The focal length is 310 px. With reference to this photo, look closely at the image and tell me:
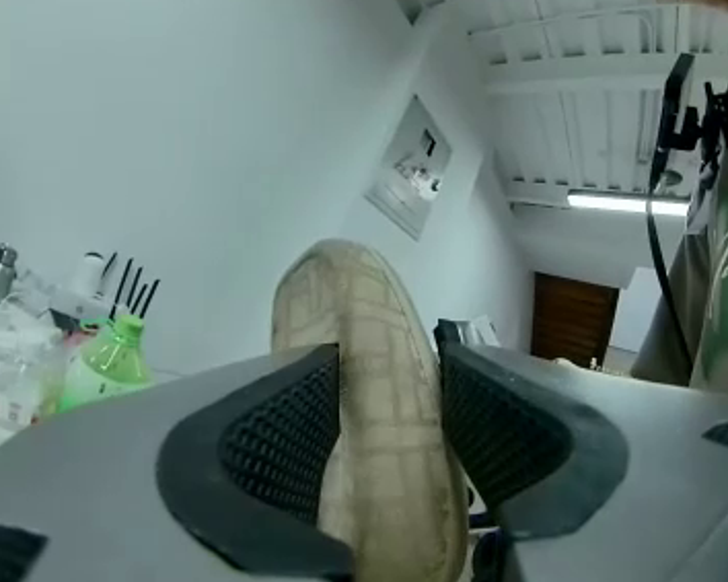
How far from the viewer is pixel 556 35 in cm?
115.6

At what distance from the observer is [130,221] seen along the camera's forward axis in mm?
859

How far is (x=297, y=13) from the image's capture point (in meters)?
0.912

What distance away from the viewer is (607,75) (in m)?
1.112

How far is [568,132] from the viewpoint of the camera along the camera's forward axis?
6.155 feet

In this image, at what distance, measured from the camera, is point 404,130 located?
4.183 ft

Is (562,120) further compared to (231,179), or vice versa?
(562,120)

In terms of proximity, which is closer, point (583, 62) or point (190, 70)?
point (190, 70)

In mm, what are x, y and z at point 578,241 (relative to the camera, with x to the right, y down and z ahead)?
(2396, -431, 3014)

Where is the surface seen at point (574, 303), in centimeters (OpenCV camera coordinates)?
(334.2, 36.4, 448.8)

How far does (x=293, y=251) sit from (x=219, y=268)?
32.1 cm

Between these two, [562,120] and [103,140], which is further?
[562,120]

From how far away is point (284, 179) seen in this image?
117.4 cm

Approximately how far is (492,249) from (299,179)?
239.0cm

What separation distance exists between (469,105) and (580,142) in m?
1.115

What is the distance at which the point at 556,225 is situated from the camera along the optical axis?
3.163 meters

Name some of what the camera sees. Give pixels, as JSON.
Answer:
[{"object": "shoe", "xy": [385, 476]}]

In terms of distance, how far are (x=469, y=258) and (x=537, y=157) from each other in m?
1.130
